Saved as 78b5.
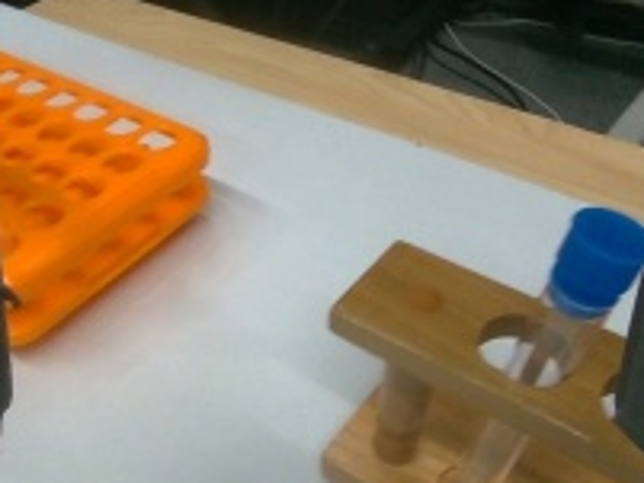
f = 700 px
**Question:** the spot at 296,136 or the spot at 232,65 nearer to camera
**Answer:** the spot at 296,136

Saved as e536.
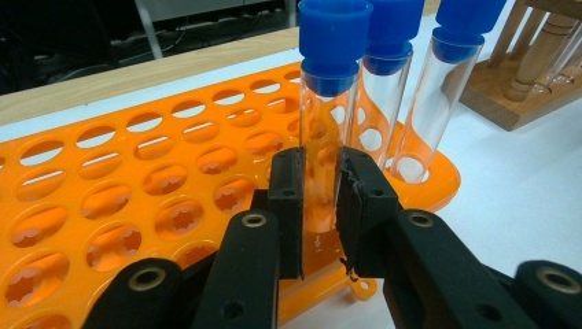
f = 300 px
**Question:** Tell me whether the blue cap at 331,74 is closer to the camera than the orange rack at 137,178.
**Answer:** yep

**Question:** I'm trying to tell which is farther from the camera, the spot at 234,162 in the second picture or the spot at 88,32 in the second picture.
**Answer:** the spot at 88,32 in the second picture

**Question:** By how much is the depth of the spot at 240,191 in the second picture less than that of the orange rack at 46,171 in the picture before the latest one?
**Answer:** 176 millimetres

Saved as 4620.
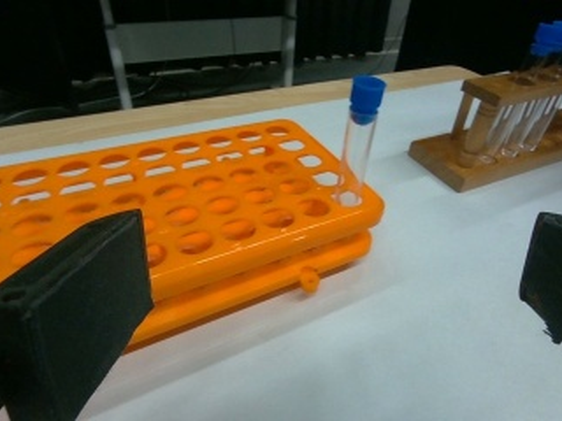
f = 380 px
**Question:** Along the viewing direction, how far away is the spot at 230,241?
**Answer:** 189 millimetres

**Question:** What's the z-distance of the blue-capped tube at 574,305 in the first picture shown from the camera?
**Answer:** 149 millimetres

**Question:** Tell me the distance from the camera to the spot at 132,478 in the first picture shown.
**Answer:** 234 millimetres

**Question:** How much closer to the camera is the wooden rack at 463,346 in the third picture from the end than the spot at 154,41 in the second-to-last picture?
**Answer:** 1249 millimetres

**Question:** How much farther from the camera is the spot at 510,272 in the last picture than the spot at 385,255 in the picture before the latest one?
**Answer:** 169 millimetres

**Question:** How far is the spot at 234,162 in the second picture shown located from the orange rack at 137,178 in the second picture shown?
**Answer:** 39 millimetres

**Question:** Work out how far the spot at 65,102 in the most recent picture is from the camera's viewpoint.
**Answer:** 1491 millimetres

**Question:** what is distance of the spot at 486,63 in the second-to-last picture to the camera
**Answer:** 256 millimetres

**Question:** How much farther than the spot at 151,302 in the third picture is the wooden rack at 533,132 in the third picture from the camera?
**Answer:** 249 millimetres

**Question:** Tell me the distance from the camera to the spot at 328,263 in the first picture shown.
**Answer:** 319 millimetres

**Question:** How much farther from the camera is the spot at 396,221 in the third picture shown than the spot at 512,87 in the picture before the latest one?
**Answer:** 68 millimetres

